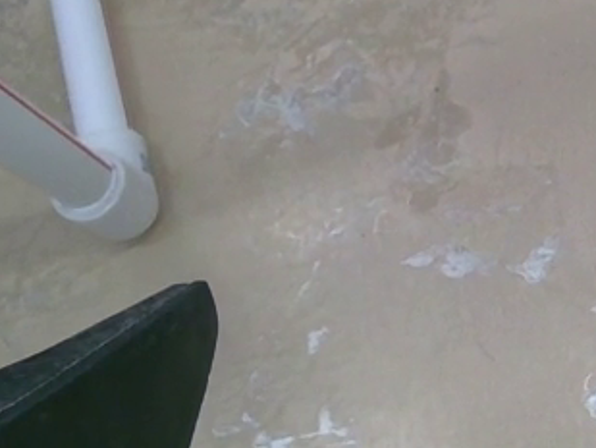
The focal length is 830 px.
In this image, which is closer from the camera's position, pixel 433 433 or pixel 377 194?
pixel 433 433

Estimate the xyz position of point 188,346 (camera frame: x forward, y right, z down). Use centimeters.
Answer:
(14.4, -1.7, 2.0)

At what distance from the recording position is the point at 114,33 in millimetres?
473

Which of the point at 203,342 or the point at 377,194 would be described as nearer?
the point at 203,342

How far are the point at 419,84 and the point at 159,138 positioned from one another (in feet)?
0.442

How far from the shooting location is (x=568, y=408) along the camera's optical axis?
355 millimetres

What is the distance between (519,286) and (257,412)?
131mm

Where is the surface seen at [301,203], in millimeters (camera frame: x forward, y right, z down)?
(417, 4, -10)

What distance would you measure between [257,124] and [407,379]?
5.88 inches

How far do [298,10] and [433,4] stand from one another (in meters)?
0.072

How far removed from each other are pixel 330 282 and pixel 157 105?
0.441 feet

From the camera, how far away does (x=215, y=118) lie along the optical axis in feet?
1.451

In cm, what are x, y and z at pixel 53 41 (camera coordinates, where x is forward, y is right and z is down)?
(48.1, -12.7, -9.9)

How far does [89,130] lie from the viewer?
423 mm

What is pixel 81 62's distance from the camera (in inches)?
17.20

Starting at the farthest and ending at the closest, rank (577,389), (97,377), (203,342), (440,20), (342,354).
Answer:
(440,20)
(342,354)
(577,389)
(203,342)
(97,377)

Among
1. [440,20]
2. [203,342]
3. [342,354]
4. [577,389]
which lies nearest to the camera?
[203,342]

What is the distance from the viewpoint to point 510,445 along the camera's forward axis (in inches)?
14.12

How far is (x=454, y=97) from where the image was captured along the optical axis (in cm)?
41.1

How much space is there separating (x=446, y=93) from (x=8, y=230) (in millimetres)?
226

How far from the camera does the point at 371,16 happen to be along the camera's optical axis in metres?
0.436

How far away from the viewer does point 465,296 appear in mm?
382
